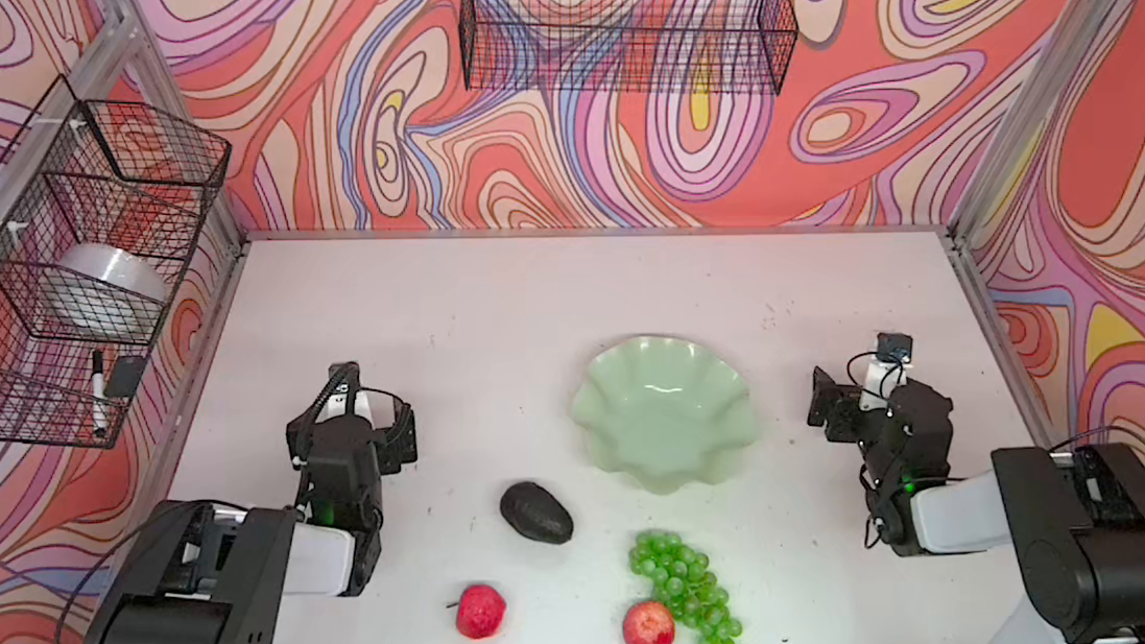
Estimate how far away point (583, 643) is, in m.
0.830
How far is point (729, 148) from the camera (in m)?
1.168
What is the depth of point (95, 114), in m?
0.838
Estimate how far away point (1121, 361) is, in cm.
93.6
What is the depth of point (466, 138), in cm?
114.4
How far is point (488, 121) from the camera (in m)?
1.123
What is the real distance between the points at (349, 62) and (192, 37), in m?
0.199
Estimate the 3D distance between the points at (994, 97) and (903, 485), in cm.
64.5
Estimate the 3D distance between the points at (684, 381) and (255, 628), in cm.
66.0
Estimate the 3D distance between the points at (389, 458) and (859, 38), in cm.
82.3
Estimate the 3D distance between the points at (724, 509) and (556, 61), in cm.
63.4
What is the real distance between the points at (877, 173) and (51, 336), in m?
1.132
